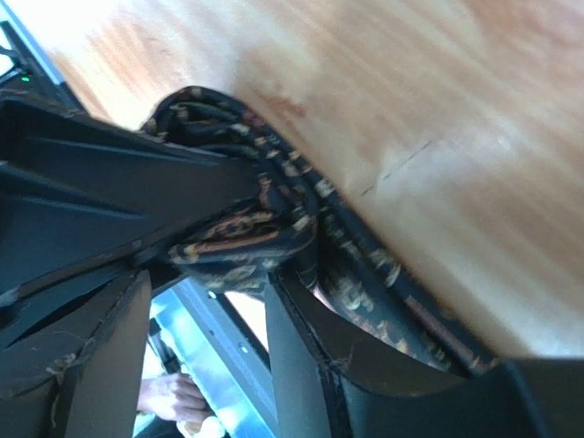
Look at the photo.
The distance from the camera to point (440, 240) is twelve centimetres.
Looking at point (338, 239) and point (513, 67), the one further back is point (338, 239).
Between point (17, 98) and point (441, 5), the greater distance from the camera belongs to point (17, 98).
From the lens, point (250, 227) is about fourteen centimetres away.
